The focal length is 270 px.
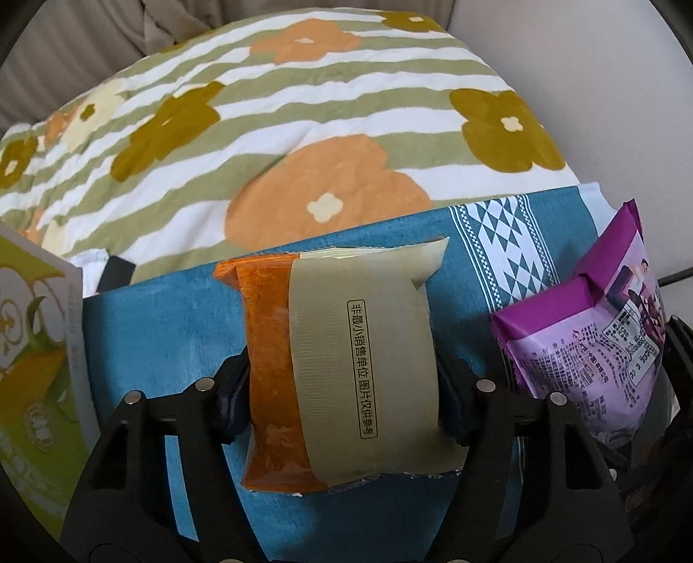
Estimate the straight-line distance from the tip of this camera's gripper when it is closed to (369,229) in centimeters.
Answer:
5.8

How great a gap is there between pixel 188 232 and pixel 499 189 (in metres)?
0.473

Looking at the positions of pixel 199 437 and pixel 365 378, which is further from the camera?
pixel 365 378

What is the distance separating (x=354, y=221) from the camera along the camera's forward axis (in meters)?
0.348

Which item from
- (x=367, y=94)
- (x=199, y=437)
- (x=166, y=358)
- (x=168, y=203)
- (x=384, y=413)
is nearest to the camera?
(x=199, y=437)

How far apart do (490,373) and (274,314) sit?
0.379 ft

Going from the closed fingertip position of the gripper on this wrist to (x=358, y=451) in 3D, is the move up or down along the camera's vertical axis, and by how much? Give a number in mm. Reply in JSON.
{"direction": "down", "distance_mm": 23}

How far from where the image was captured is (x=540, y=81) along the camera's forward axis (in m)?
0.467

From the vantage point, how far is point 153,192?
0.341m

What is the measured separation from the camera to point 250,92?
1.397 ft

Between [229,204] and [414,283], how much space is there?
1.081 feet

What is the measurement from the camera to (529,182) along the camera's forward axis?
37.2 centimetres

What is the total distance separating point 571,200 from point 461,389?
194 mm

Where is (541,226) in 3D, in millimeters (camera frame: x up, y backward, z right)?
(28, -150, 136)

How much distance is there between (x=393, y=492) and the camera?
3.90 inches

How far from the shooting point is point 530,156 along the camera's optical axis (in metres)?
0.385

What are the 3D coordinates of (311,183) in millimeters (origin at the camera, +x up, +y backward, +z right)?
(116, -364, -50)

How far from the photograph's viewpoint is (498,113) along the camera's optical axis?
0.422 m

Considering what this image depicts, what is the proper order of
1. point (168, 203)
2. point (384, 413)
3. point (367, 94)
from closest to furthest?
1. point (384, 413)
2. point (168, 203)
3. point (367, 94)

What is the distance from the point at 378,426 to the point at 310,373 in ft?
0.088

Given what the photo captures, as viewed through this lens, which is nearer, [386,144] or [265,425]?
[265,425]

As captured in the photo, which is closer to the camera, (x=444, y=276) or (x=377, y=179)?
(x=444, y=276)

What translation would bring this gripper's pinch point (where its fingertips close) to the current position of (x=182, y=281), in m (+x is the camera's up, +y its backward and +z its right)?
(0.026, -0.001, -0.093)

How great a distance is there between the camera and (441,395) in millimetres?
77

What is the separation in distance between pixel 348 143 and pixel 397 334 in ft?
1.236

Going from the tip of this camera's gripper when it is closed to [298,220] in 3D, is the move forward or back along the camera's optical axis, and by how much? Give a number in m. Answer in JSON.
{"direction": "forward", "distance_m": 0.218}

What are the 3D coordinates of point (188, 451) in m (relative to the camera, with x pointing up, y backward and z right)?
(-0.044, -0.044, -0.038)
